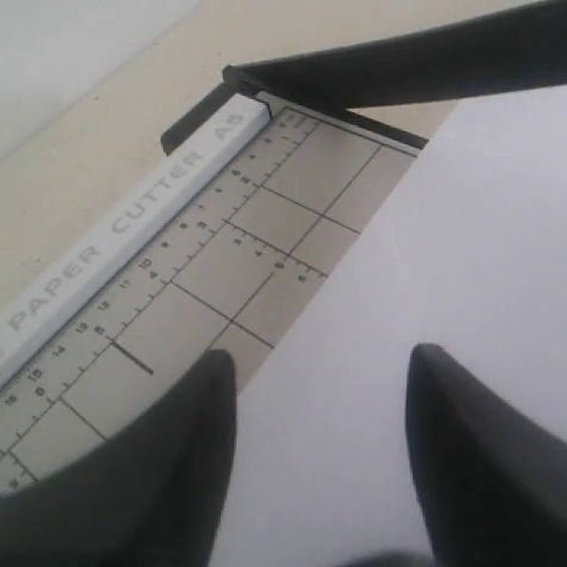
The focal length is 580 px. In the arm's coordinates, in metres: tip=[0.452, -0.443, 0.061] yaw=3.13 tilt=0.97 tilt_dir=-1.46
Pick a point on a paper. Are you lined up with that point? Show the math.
Paper: at (534, 247)
Going straight down, the gripper lands at: (358, 475)
Error right in the image ≈ 0.060 m
Error up in the image ≈ 0.071 m
Image right, in the arm's axes = (cos(yaw), sin(yaw)) = (cos(3.13), sin(3.13)) = (-1.000, 0.012)
Image up, in the arm's axes = (-sin(yaw), cos(yaw)) = (-0.012, -1.000)
Move = error right × image right + error up × image up = 0.060 × (-1.000, 0.012) + 0.071 × (-0.012, -1.000) = (-0.061, -0.070) m
New position = tip + move = (0.452, -0.443) + (-0.061, -0.070) = (0.391, -0.513) m
Length of the move = √((-0.061)² + (-0.070)²) = 0.093 m
Lined up (within 0.02 m)? 0.093 ≥ 0.02, so no
